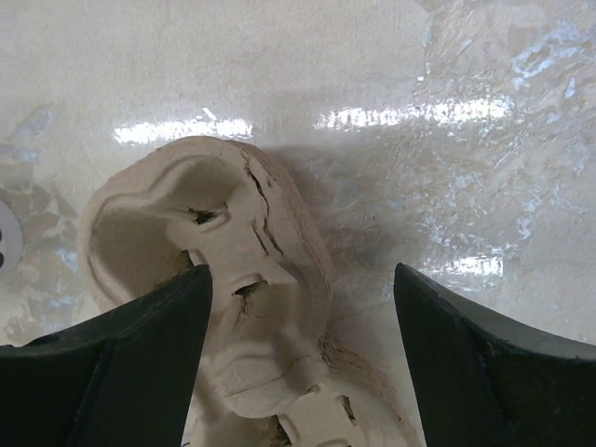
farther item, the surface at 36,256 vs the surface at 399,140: The surface at 36,256.
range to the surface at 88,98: 0.218 meters.
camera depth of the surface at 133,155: 0.220 meters.
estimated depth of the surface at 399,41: 0.183 meters.
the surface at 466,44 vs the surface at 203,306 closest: The surface at 203,306.
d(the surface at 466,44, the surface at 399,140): 0.055 meters.
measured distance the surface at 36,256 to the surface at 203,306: 0.185 meters.
